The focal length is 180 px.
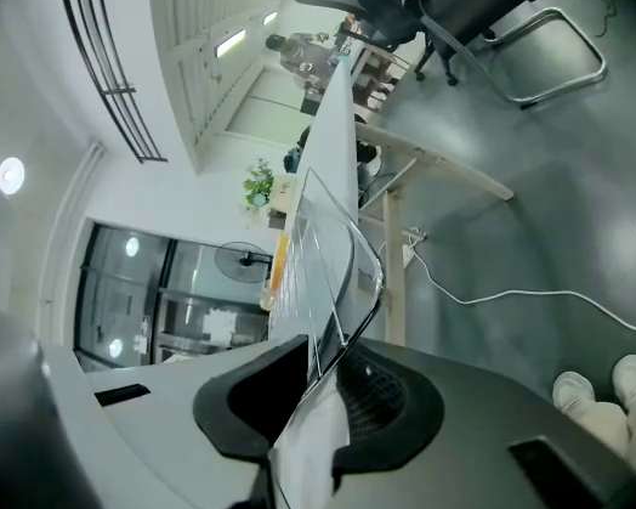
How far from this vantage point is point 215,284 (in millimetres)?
2851

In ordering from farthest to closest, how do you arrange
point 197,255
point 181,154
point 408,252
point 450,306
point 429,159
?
point 197,255 > point 181,154 > point 408,252 > point 450,306 > point 429,159

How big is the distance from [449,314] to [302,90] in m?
6.11

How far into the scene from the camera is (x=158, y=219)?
249.8 cm

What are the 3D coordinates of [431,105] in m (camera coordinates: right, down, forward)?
(0.753, -0.987, 0.888)

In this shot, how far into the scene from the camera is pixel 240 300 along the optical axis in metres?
2.93

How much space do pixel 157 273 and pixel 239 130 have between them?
3317 mm

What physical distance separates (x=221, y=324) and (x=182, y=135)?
116.91 inches

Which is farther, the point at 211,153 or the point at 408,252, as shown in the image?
the point at 211,153

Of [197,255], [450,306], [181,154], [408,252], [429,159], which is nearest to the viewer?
[429,159]

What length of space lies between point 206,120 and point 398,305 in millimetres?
4473

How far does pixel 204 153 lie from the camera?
2.92 m

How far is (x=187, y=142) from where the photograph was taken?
2.18 meters

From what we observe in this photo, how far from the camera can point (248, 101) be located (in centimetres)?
361.5

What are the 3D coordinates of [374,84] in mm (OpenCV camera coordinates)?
(592, -1787, 1458)

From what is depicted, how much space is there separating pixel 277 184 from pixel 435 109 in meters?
1.17

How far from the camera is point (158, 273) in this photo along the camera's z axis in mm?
2528

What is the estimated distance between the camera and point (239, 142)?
319.6 centimetres

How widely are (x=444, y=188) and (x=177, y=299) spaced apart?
11.955 ft

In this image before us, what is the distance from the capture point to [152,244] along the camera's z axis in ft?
8.55

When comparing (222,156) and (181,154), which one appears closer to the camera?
(181,154)

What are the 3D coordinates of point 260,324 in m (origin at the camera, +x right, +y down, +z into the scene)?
(-0.978, 1.201, 2.954)

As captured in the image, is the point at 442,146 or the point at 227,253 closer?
the point at 442,146
